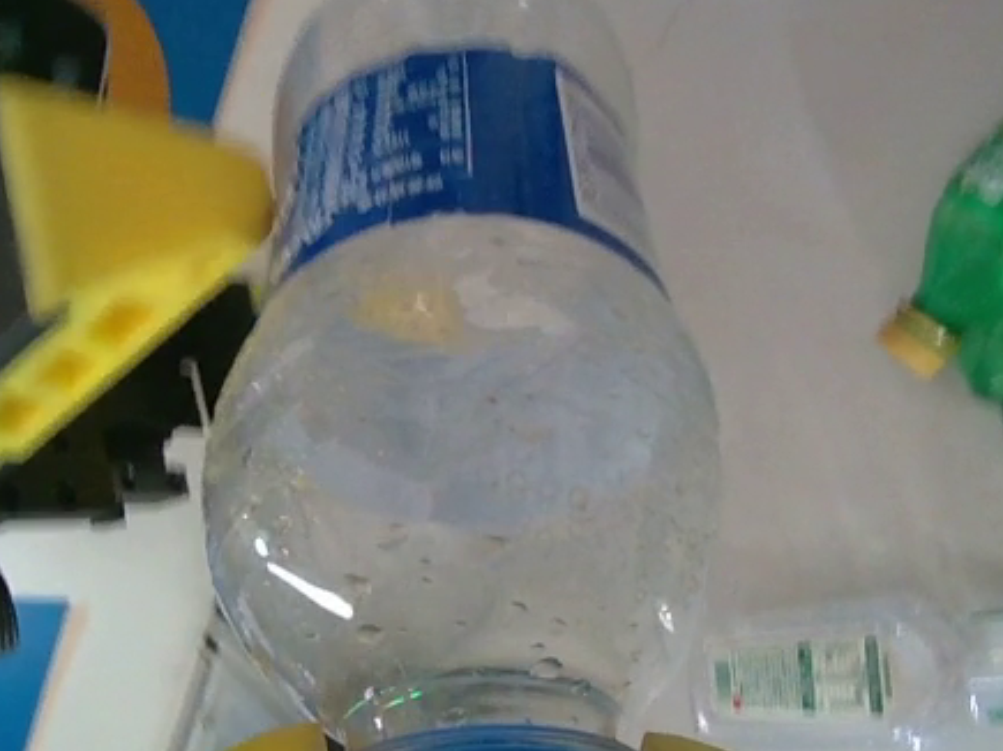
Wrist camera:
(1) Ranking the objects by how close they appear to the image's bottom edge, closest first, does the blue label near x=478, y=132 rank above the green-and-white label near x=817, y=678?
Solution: no
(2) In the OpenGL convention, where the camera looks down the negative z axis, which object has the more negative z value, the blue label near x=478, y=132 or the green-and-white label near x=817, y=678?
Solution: the green-and-white label
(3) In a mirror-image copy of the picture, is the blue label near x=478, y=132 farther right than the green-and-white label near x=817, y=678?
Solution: yes
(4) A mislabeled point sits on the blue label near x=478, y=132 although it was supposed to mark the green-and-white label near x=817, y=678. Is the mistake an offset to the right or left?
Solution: left
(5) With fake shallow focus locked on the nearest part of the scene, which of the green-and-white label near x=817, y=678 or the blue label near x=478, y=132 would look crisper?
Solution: the blue label
